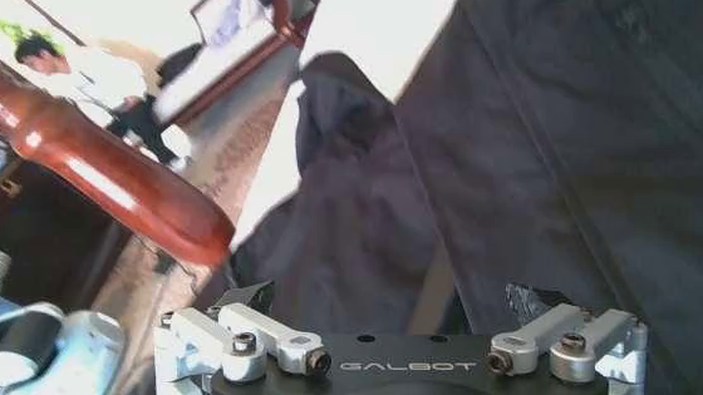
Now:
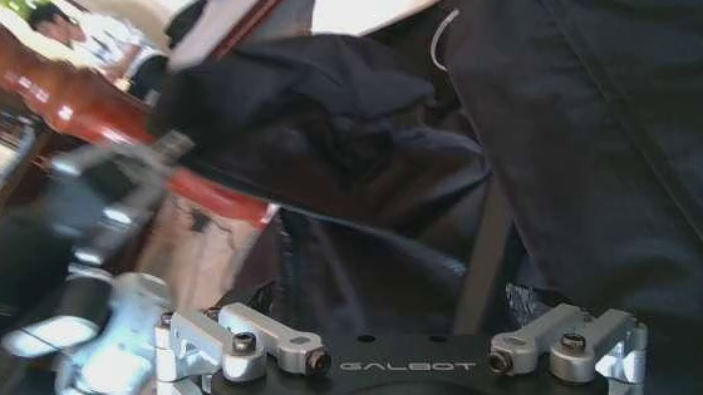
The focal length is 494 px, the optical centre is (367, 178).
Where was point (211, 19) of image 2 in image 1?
[204, 63]
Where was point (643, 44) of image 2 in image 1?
[589, 127]
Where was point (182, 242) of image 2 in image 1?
[144, 283]
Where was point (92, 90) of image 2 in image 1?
[64, 120]
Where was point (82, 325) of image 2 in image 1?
[22, 363]
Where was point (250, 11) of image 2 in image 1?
[243, 61]
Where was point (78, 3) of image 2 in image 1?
[76, 36]
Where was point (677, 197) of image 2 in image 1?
[611, 277]
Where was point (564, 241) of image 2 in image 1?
[502, 313]
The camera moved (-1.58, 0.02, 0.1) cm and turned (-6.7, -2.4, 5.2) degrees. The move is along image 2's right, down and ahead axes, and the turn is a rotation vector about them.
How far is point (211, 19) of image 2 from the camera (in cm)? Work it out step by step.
Match in image 1: (204, 63)
Lens distortion: small
With the camera's turn undone = (204, 63) rotated by (6.7, 2.4, -5.2) degrees = (209, 17)
Disparity in x = 209 - 211 = -2 px, too small to triangulate
Estimated depth ≈ 323.9 cm
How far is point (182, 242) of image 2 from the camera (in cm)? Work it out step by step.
Match in image 1: (144, 283)
Lens distortion: small
With the camera's turn undone = (144, 283) rotated by (6.7, 2.4, -5.2) degrees = (180, 241)
Disparity in x = 180 - 182 = -2 px, too small to triangulate
Estimated depth ≈ 259.3 cm
